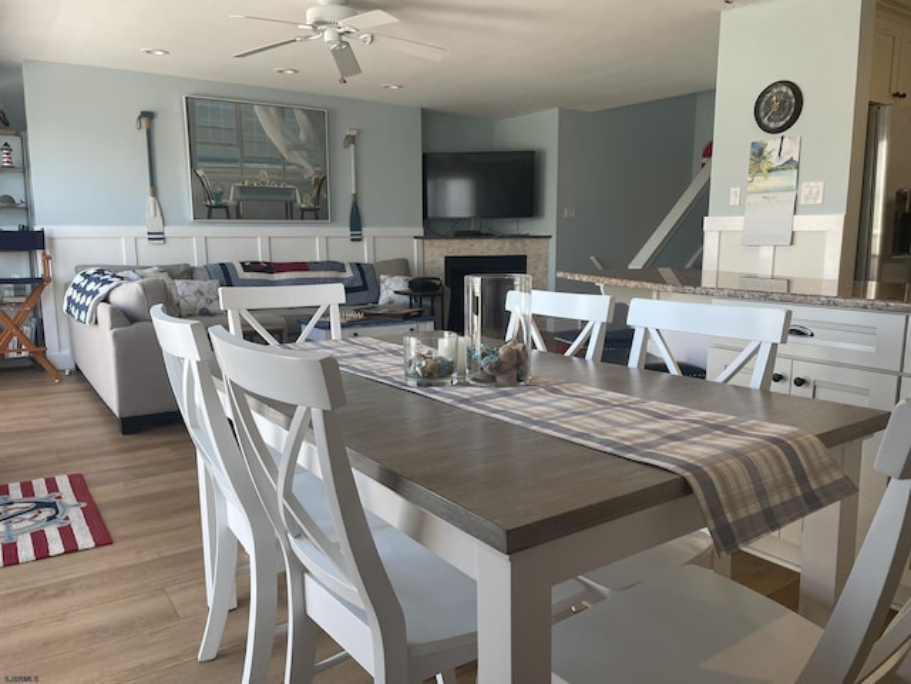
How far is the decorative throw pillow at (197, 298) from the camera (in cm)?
471.9
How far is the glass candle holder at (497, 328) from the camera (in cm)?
152.1
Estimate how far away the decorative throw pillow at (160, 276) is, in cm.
525.4
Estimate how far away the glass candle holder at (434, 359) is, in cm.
154.4
